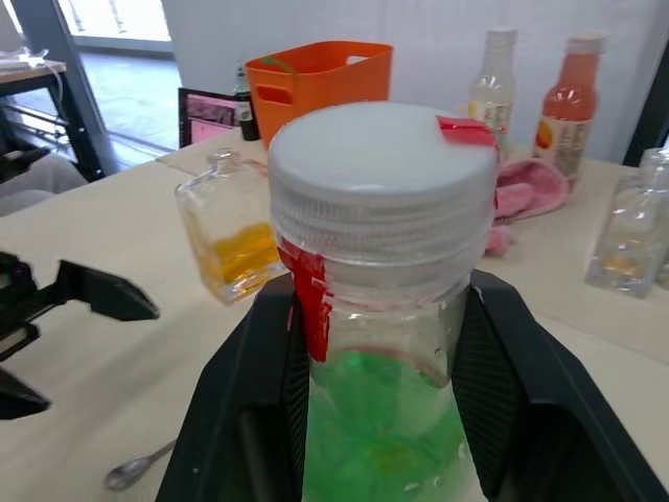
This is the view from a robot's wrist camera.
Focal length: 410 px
1. For this image, determine the depth of the green juice at x=387, y=441. Report lengths in centimetres. Spell it out.
Nine centimetres.
2. Let me know whether the white cap at x=374, y=194 exceeds 2 centimetres in width.
Yes.
3. Say which is more distant from the camera: the juice bottle at x=570, y=104 or the white cap at x=374, y=194.
The juice bottle.
